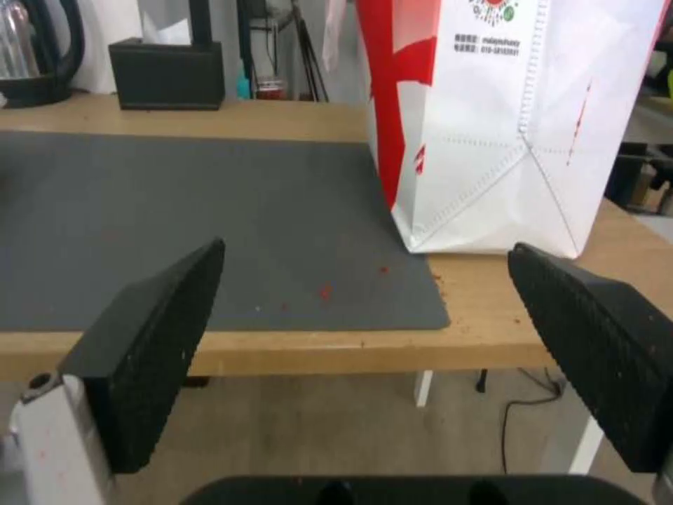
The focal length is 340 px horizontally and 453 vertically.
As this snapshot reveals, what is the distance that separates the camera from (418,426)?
1.22 meters

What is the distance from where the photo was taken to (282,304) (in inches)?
11.64

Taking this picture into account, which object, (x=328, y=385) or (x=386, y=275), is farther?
(x=328, y=385)

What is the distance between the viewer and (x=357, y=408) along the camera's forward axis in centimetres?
123.3

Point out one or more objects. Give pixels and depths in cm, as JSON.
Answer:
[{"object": "bag", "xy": [491, 125], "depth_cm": 30.7}]

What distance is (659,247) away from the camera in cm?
40.2

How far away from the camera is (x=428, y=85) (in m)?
0.30

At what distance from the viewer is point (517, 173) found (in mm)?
321

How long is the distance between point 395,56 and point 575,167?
189 millimetres

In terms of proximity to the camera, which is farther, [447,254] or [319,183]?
[319,183]

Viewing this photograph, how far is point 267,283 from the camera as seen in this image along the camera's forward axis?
12.46 inches

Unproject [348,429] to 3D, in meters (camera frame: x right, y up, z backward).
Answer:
(0.038, -0.455, -1.162)

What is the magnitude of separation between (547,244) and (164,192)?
457 mm

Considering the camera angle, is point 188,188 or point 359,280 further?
point 188,188

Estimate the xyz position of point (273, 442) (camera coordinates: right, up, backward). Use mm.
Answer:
(-207, -455, -1083)

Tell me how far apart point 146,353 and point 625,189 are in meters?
1.71

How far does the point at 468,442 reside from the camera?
1190 millimetres

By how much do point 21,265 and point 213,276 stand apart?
330 millimetres
